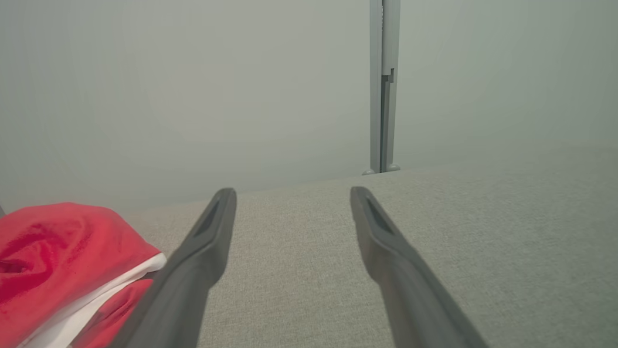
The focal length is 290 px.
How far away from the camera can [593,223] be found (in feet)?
1.034

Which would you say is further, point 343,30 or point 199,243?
point 343,30

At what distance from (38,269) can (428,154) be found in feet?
2.808

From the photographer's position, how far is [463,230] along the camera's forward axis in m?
0.325

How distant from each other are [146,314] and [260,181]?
720 mm

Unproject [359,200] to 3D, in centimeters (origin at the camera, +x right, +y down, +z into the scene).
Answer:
(1.7, 0.9, 9.8)

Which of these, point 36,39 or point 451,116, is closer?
point 36,39

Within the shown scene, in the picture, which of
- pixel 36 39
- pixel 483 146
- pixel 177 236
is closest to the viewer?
pixel 177 236

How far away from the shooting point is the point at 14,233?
0.906ft

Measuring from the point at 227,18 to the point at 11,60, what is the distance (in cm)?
46.2

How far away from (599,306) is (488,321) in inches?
3.73

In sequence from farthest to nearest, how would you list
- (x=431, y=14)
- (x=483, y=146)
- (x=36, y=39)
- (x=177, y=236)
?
(x=483, y=146), (x=431, y=14), (x=36, y=39), (x=177, y=236)

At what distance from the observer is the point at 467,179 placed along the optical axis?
443mm

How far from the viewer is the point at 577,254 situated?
275 mm

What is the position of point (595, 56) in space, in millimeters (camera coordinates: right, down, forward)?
(800, -328, 788)

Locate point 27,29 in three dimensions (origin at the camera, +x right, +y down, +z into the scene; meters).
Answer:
(-0.572, -0.296, 0.539)

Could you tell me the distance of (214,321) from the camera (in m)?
0.244

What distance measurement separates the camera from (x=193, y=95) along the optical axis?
656mm

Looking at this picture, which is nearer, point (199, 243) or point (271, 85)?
point (199, 243)

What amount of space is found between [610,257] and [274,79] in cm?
62.8

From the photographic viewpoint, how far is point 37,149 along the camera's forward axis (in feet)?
2.075

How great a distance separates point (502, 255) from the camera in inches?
11.20

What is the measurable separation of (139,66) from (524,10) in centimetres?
92.7
